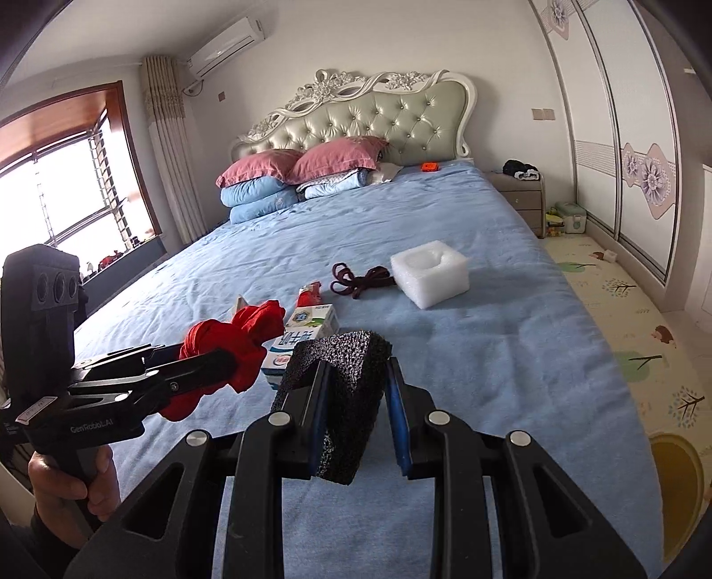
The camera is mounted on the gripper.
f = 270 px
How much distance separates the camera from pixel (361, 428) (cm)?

Approximately 10.5 cm

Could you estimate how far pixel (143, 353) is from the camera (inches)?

Approximately 6.2 in

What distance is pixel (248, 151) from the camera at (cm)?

Approximately 206.9 cm

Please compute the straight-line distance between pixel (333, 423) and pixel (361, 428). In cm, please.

Approximately 1.2 cm

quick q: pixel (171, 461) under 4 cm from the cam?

No

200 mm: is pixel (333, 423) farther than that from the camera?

No

